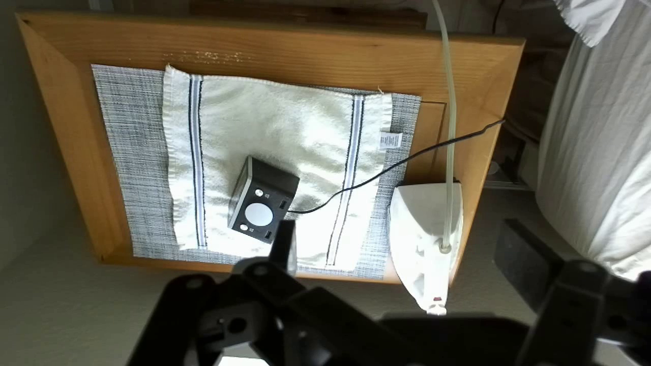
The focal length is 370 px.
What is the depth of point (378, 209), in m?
0.60
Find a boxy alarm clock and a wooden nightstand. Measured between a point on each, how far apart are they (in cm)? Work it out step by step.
Boxy alarm clock: pixel (265, 199), depth ≈ 51.3 cm
Wooden nightstand: pixel (305, 51), depth ≈ 48.1 cm
Gap across the image ≈ 20.1 cm
Depth gap = 51.3 − 48.1 = 3.2 cm
Straight-line distance = √(gap across the image² + depth gap²) = √(20.1² + 3.2²) = 20.4 cm
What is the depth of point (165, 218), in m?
0.62
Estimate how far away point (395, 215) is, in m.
0.55
